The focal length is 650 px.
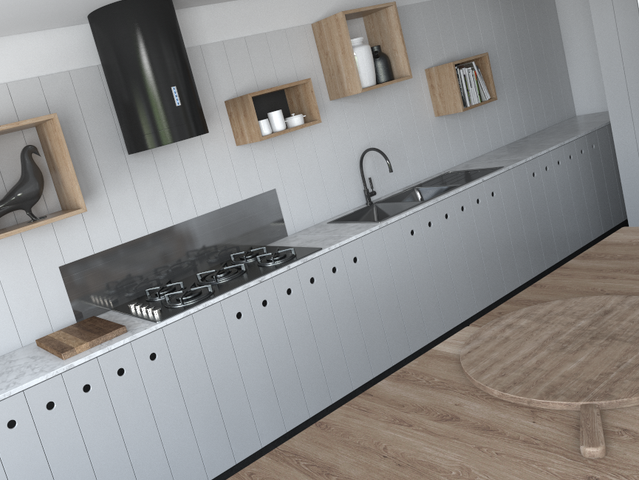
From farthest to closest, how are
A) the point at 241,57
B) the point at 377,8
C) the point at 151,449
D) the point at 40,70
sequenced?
the point at 377,8
the point at 241,57
the point at 40,70
the point at 151,449

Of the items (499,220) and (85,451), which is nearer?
(85,451)

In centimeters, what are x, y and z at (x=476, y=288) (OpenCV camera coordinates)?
(96, 30, 413)

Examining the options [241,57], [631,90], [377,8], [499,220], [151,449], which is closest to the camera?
[151,449]

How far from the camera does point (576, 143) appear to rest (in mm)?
4811

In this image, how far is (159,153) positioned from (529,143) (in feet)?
9.58

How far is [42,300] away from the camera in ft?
9.88

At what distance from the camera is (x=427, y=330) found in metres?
3.85

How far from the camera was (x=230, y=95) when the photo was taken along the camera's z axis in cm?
365

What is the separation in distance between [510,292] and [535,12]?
8.32 feet

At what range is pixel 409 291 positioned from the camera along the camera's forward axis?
376 centimetres

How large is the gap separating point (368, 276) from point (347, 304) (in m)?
0.20

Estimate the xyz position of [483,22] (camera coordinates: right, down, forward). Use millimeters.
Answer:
(1243, -1661, 5060)

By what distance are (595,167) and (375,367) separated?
2.51 meters

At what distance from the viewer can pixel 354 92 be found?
3931 millimetres

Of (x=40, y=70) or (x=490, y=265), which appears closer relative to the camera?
(x=40, y=70)

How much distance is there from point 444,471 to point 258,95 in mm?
2774

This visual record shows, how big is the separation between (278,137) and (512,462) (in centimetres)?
283

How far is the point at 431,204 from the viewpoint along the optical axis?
386cm

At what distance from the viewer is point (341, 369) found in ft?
11.3

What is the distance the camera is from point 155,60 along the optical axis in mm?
2920

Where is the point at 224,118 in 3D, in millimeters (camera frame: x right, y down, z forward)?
(-535, -683, 3630)
